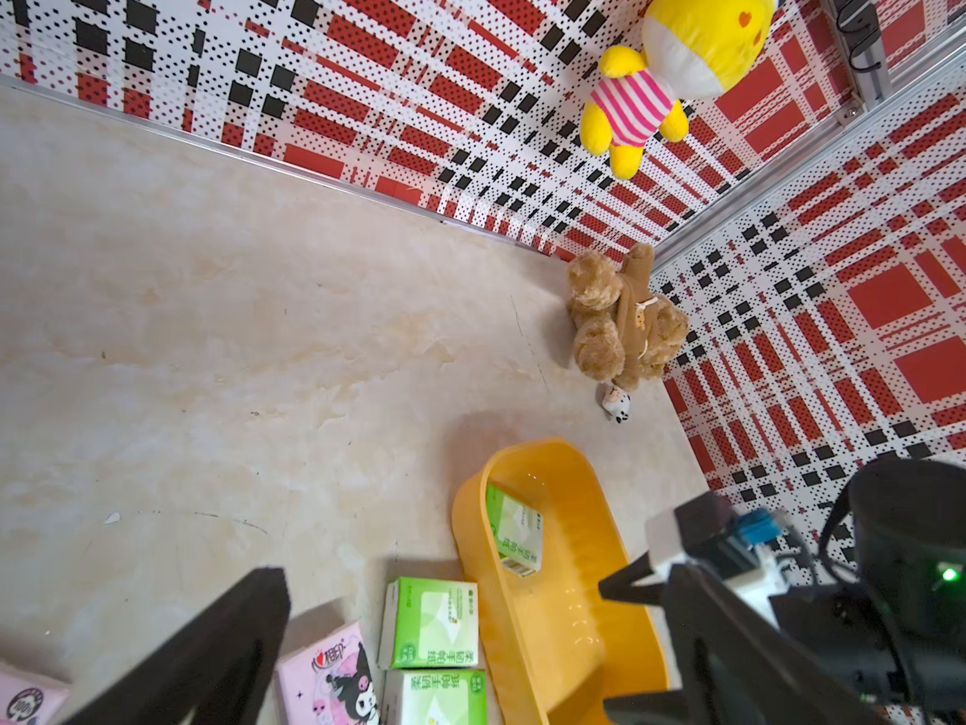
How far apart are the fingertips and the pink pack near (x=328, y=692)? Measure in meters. 0.233 m
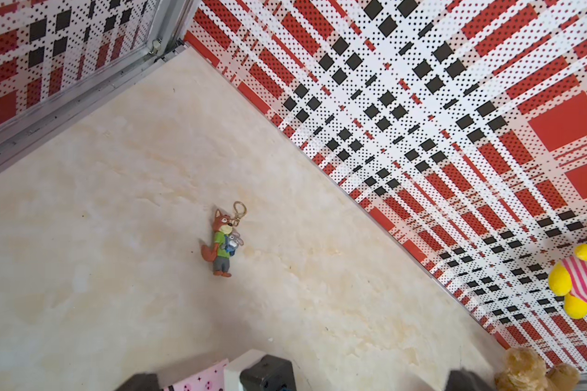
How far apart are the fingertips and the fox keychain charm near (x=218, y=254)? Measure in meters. 0.304 m
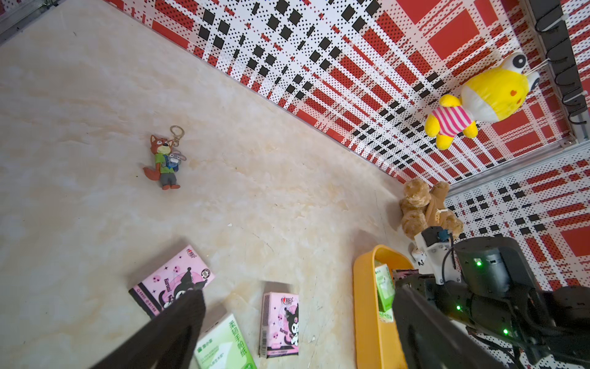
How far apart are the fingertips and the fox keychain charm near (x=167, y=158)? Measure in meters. 0.293 m
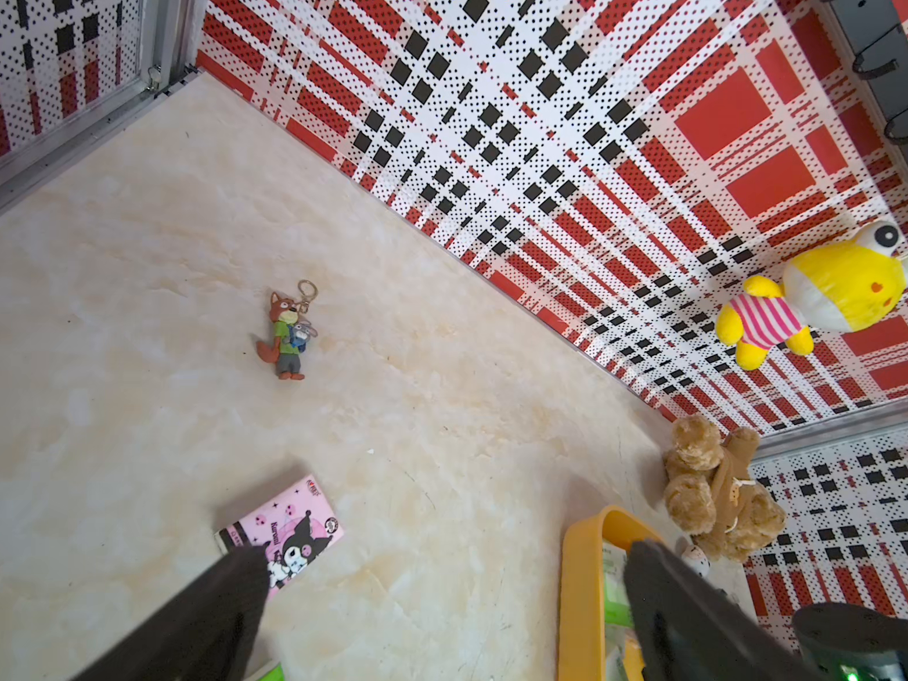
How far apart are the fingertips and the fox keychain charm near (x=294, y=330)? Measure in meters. 0.310 m
